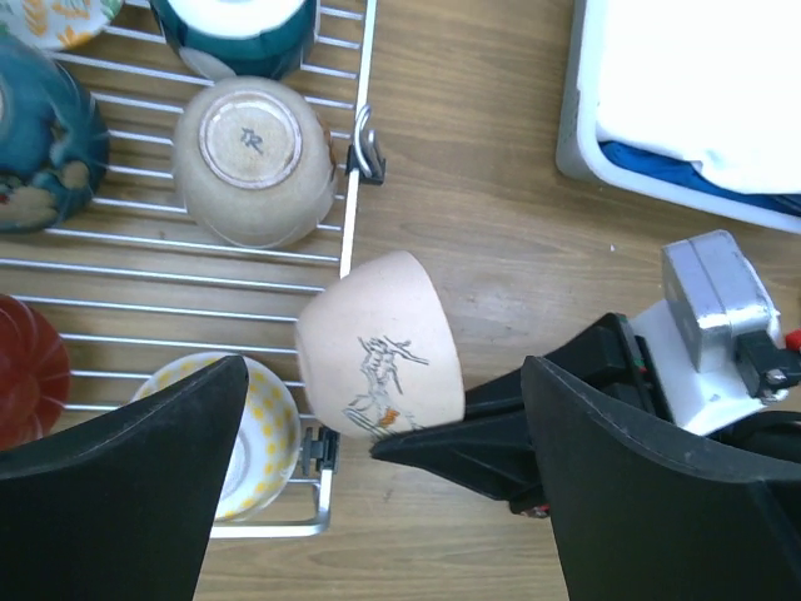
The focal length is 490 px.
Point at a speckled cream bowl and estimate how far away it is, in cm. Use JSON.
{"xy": [254, 162], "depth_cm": 29.6}
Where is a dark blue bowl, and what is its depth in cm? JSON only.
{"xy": [270, 53], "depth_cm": 32.2}
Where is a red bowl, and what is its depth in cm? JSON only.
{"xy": [34, 362], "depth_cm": 30.1}
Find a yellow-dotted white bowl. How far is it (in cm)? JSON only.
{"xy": [263, 463], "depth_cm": 31.1}
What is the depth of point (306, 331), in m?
0.25
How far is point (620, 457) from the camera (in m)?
0.08
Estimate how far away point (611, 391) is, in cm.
20.7
